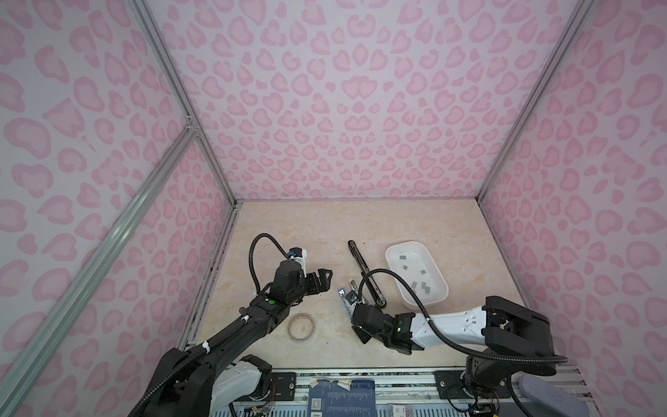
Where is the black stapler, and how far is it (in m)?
(352, 245), 1.039 m
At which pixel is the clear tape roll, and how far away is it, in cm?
(301, 327), 86.0 cm
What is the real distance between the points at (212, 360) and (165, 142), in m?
0.712
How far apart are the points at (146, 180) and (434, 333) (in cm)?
85.5
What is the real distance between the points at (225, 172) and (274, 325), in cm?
79.0
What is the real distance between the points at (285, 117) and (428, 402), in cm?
102.7
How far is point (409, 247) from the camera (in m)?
0.990
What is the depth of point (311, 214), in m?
1.184
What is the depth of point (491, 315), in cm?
48.7
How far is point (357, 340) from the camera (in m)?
0.832
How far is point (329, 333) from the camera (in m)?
0.849
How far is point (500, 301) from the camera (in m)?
0.480
